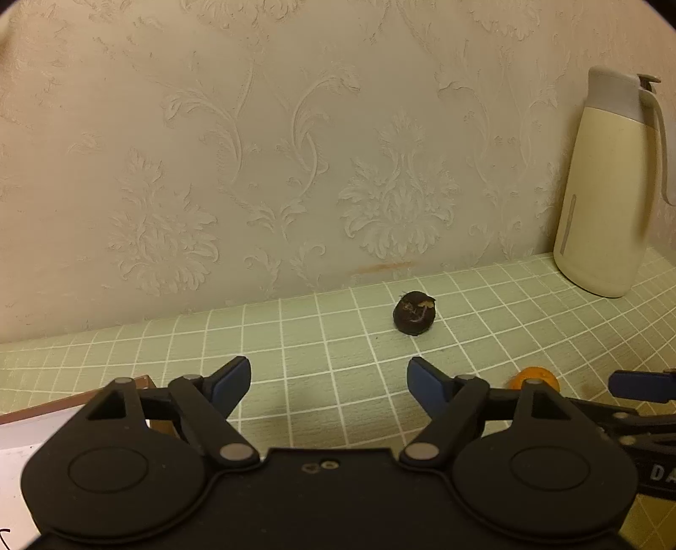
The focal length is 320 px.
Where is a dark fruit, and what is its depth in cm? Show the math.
Location: (415, 314)
Endpoints: (404, 334), (425, 293)
Size in pixels = √((425 - 404)² + (334 - 293)²) = 46 px
True size ≈ 4.0 cm
Depth = focal length · true size / size in pixels = 320 · 4.0 / 46 = 27.8 cm
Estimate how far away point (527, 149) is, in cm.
30.4
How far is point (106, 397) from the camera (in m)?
0.074
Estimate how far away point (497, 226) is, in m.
0.356
